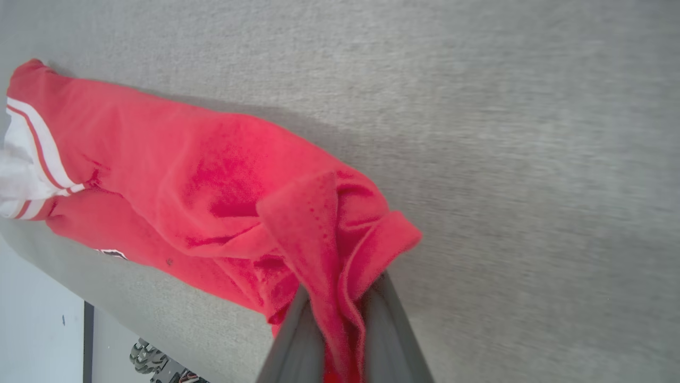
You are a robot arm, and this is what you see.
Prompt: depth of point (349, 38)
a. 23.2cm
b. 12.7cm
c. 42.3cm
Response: b

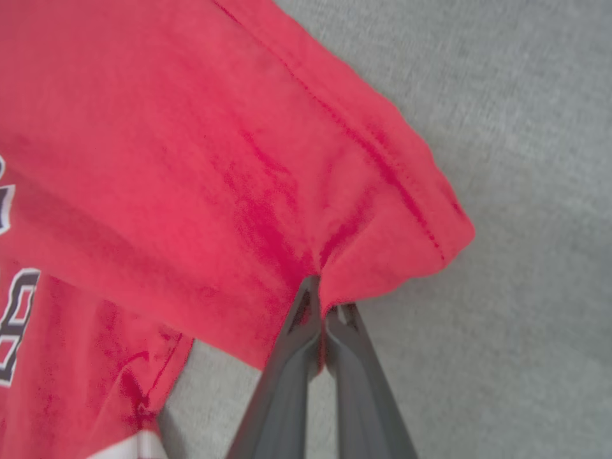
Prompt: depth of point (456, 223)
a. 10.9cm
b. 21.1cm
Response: a

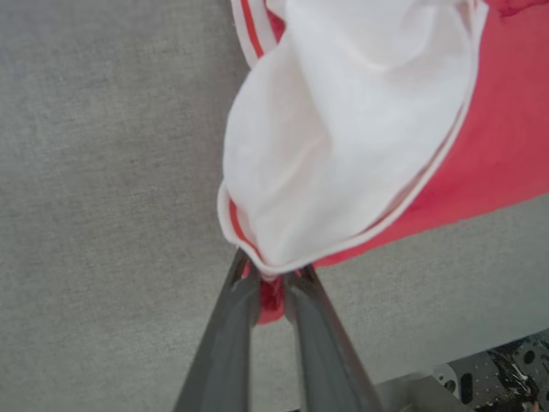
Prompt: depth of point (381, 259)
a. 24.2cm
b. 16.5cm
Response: b

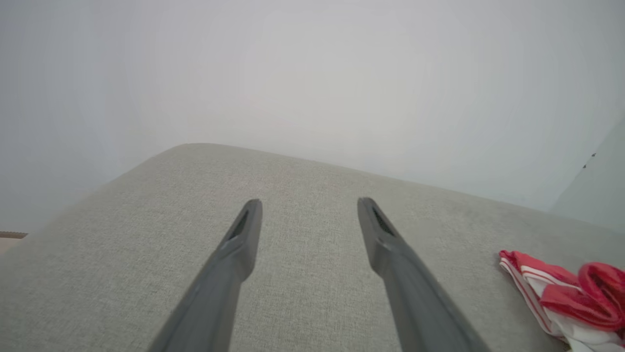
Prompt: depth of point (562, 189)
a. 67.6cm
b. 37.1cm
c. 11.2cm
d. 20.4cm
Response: a

